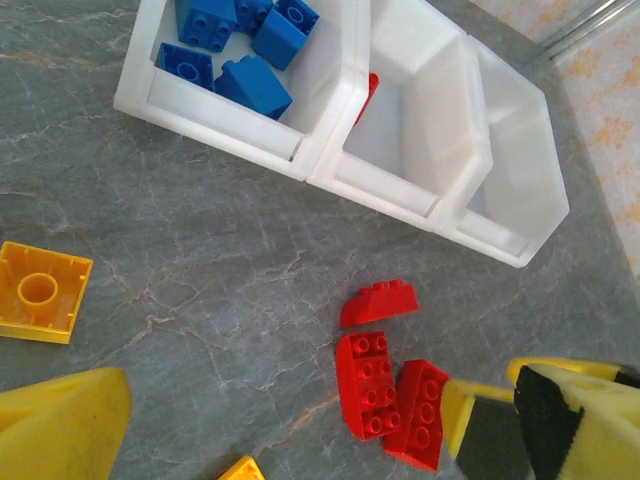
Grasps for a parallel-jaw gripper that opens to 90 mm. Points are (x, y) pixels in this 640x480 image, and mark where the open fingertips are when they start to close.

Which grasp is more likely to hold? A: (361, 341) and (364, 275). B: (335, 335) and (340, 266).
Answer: A

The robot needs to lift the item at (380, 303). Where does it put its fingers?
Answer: [[360, 275], [375, 334]]

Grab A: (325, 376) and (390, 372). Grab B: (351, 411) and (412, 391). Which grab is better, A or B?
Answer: A

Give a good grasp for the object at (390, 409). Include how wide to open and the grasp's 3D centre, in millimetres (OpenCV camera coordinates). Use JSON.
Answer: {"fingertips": [[317, 430], [395, 344]], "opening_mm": 87, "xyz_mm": [30, 95, 261]}

